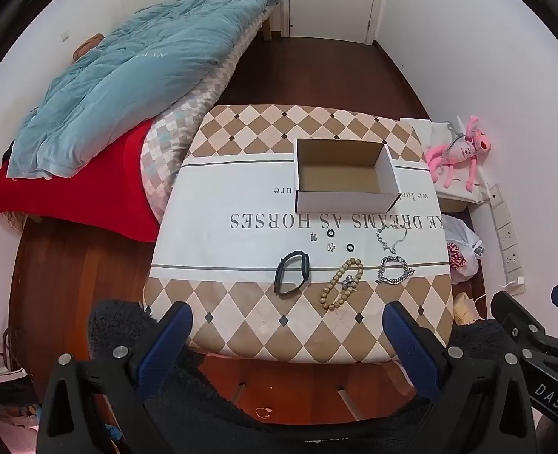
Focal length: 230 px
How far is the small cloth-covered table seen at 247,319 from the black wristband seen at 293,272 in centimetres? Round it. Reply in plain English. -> A straight line from the small cloth-covered table seen at 247,319 to the black wristband seen at 293,272 would be 11 cm long.
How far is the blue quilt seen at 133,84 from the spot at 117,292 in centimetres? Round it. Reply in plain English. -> A straight line from the blue quilt seen at 133,84 to the spot at 117,292 would be 82 cm long.
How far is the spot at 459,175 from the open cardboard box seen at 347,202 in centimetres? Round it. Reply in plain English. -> A straight line from the spot at 459,175 to the open cardboard box seen at 347,202 would be 79 cm long.
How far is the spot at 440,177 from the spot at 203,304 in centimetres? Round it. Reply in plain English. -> A straight line from the spot at 440,177 to the spot at 203,304 would be 94 cm long.
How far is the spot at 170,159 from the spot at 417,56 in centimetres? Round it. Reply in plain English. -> A straight line from the spot at 170,159 to the spot at 417,56 would be 166 cm long.
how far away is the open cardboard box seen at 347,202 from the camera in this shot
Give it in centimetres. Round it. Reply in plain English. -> The distance from the camera to the open cardboard box seen at 347,202 is 38 cm.
